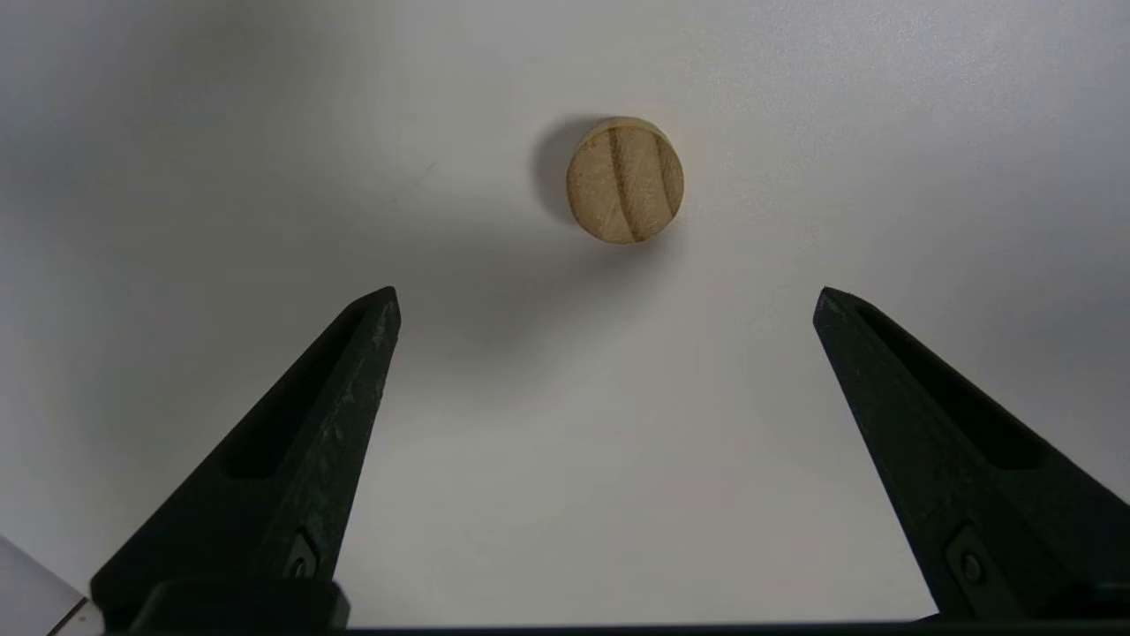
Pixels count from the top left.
What's the small tan round chunk located at [625, 169]'s width? Report lengths in inches. Best guess: 1.2 in.
Find the distance between the small tan round chunk located at [625, 169] and the camera. Report lengths in inches. I'd estimate 5.9 in.
